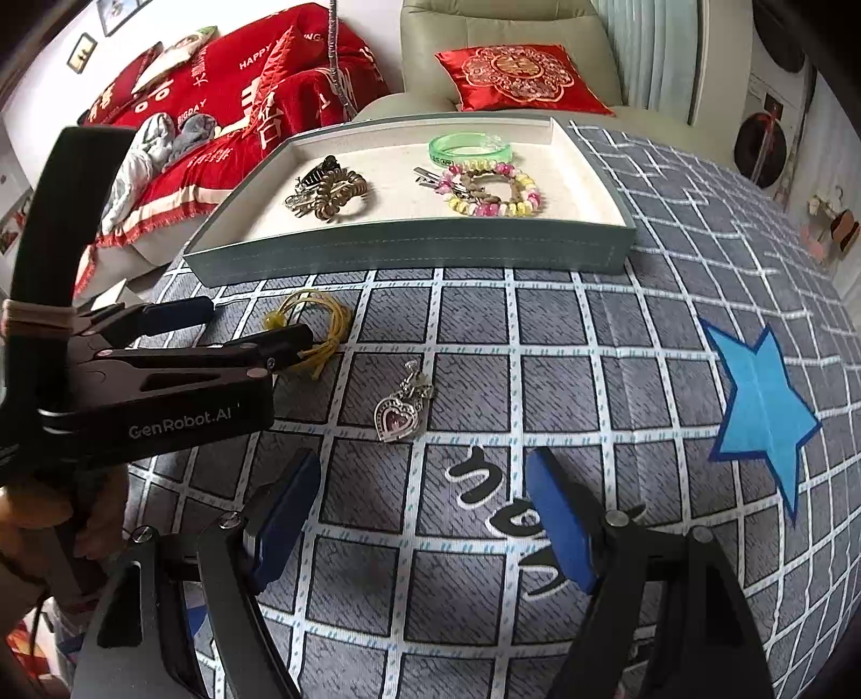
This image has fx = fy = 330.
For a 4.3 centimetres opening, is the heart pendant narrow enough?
yep
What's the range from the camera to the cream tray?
I'd estimate 16 centimetres.
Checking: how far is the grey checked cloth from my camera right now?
Around 10 centimetres.
